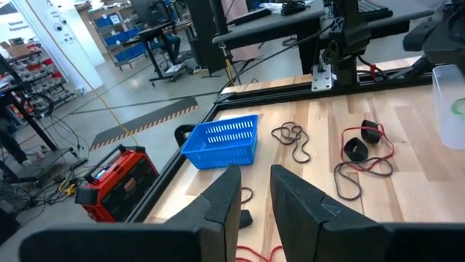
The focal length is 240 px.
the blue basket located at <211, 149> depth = 456 mm
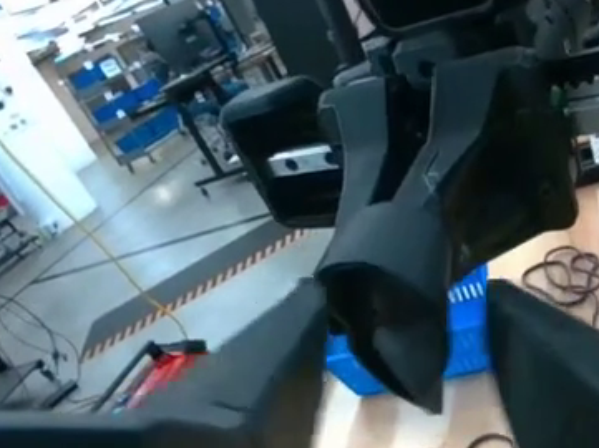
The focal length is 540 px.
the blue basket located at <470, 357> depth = 420 mm
